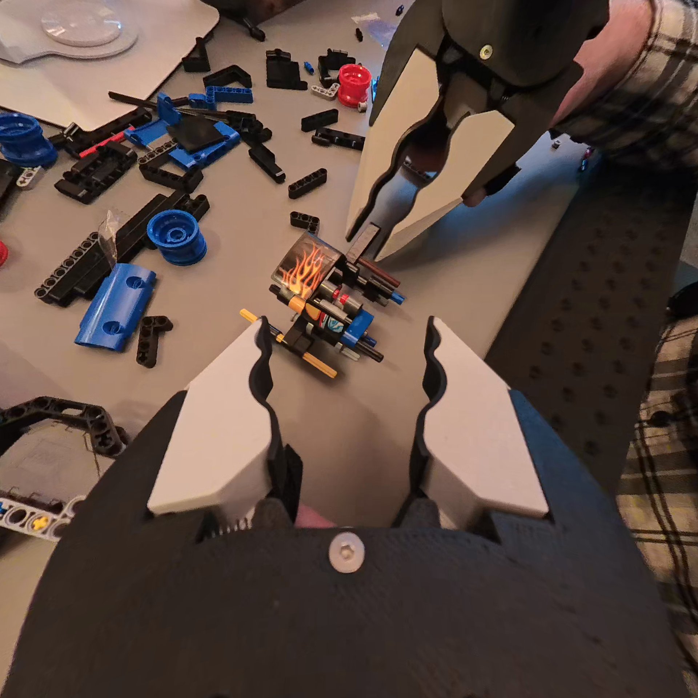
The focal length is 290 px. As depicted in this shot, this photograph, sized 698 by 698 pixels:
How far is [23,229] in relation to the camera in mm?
198

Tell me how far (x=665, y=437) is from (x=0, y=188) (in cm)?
47.3

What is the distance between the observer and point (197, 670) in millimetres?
38

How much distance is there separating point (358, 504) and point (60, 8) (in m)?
0.491

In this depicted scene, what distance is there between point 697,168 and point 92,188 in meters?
0.491

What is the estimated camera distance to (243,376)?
0.094 meters

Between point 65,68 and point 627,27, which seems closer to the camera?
point 627,27

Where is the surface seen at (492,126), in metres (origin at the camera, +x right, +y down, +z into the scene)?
(0.077, -0.119, 0.157)

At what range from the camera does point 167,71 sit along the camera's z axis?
26.6 cm

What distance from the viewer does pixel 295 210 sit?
0.235 m

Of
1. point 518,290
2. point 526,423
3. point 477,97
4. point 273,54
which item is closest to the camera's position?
point 526,423

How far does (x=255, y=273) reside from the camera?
21.0 centimetres

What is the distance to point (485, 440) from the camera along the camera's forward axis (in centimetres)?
7.3

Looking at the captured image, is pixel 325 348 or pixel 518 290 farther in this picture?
pixel 518 290

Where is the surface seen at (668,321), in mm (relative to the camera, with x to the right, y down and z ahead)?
(257, -22, 235)

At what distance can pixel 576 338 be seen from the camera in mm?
202

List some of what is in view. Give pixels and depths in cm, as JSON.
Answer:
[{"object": "black studded mat", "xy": [604, 302], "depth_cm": 21.7}, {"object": "blue wheel", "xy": [177, 236], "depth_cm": 20.0}, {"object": "small Lego assembly", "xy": [321, 298], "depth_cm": 15.5}, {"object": "blue curved panel", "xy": [117, 306], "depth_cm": 17.7}, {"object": "red wheel", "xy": [353, 83], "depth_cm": 27.1}]

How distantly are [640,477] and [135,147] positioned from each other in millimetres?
444
